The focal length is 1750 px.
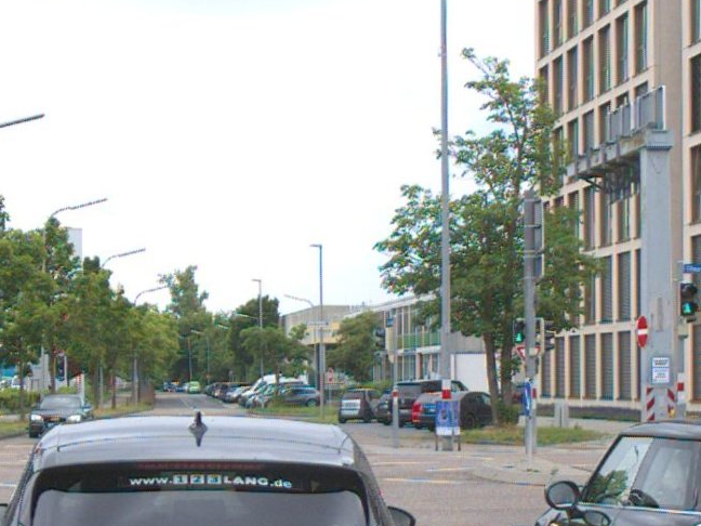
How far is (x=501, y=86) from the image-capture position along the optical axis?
58.5 metres

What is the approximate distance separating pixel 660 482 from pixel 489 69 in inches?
1973

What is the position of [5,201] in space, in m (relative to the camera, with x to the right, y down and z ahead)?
(-11.05, -1.89, 55.76)

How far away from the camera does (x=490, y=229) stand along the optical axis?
58.3m

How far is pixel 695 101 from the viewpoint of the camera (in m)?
74.7

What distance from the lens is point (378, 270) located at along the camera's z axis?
6073cm

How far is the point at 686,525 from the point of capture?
8063 mm

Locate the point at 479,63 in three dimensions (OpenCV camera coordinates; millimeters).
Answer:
(4183, -6190, 58392)

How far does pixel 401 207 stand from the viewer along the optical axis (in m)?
57.9

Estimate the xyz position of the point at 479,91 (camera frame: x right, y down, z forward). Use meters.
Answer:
(4.21, -5.35, 58.70)

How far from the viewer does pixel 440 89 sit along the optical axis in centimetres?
4710

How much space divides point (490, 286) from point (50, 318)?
18.8 metres

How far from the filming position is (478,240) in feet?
188

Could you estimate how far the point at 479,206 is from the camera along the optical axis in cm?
5777
